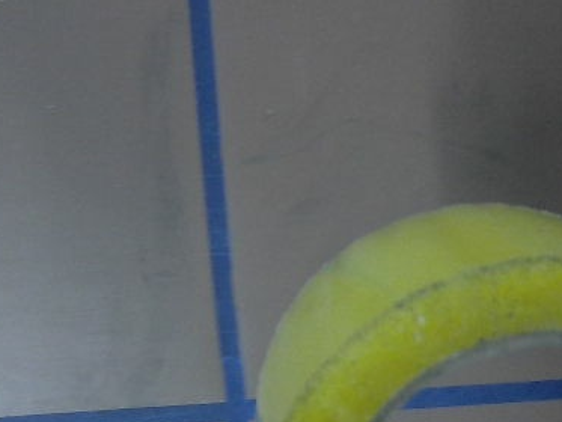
The 3D distance between the spot at column 127, row 169 and the spot at column 262, row 41 comes to 8.5 cm.
The photo places the spot at column 127, row 169 at a depth of 32.3 cm.
Going straight from the spot at column 395, row 377 to the spot at column 118, row 181 covers 22.4 cm.
The range from the camera to the spot at column 397, row 32 is 32.3 cm.
Looking through the camera, the spot at column 476, row 255 is about 13.2 cm away.
The range from the camera to the spot at column 395, row 377 is 12.6 cm.
